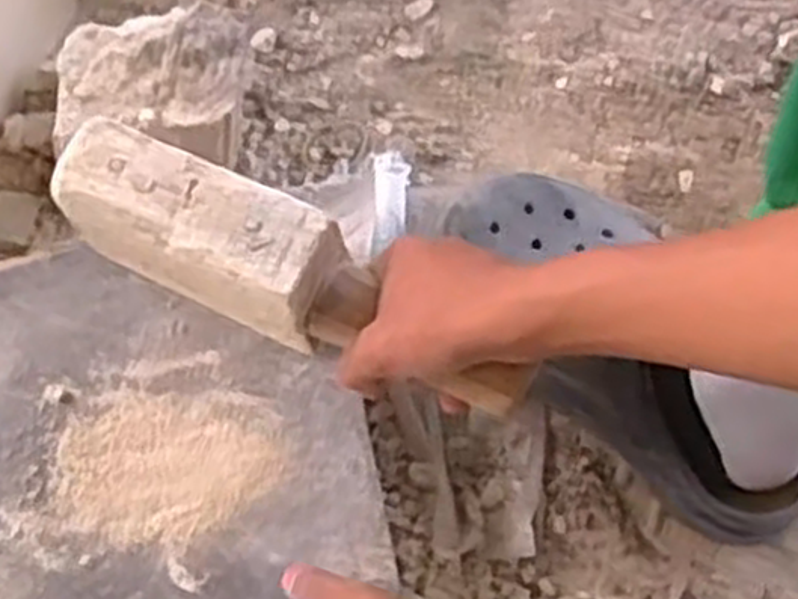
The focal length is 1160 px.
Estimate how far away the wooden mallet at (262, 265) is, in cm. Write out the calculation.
Edge pixels: (56, 160), (530, 385)
True span ≈ 26.8 cm
Span in pixels = √((530 - 56)² + (385 - 160)²) = 525 px
Depth = focal length · true span / span in pixels = 1160 · 26.8 / 525 = 59.2 cm
